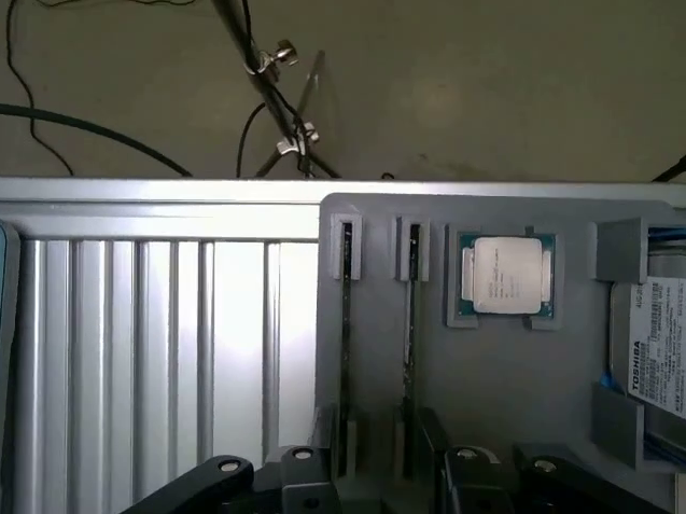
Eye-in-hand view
| distance from camera to the CPU at pixel (506,275) | 0.23 metres |
| distance from camera to the grey tray at pixel (504,374) | 0.25 metres |
| distance from camera to the point at (238,148) | 1.11 metres |
| distance from camera to the point at (346,235) | 0.23 metres |
| distance from camera to the point at (416,310) | 0.24 metres |
